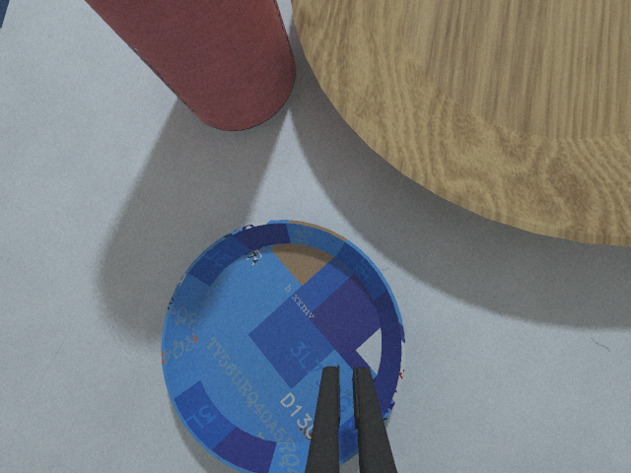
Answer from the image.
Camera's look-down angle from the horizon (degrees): 77 degrees
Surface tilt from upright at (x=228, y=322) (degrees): 90 degrees
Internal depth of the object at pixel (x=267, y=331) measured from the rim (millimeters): 13 mm
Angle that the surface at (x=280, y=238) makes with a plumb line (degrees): 35 degrees
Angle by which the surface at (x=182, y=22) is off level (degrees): 90 degrees
